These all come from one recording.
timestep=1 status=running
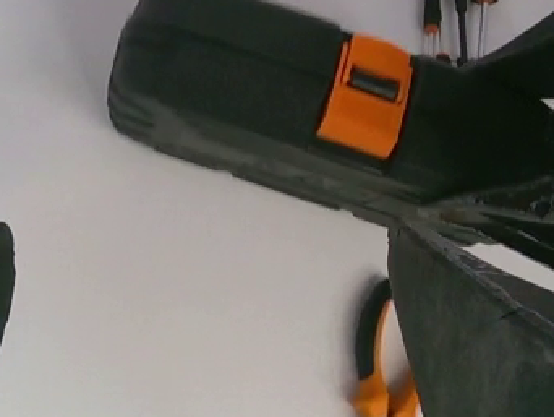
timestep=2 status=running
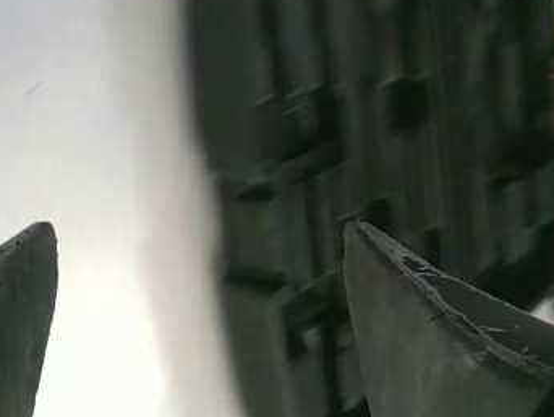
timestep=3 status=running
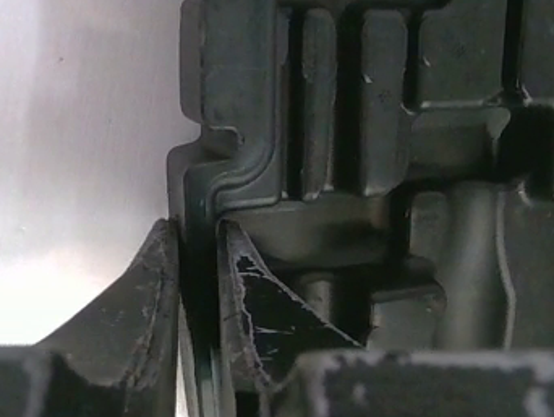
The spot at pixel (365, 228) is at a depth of 164 millimetres.
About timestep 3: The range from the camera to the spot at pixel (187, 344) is 138 millimetres.
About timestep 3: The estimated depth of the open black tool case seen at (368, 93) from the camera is 143 millimetres.
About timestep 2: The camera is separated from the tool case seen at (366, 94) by 276 millimetres.
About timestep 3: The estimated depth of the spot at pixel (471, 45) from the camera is 152 millimetres.
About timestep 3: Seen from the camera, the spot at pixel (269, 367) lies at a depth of 72 millimetres.
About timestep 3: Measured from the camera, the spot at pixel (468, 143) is 173 millimetres away.
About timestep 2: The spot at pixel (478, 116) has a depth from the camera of 355 millimetres.
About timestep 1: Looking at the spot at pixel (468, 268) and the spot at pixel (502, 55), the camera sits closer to the spot at pixel (468, 268).
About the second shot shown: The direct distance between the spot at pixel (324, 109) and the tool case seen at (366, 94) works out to 30 millimetres.
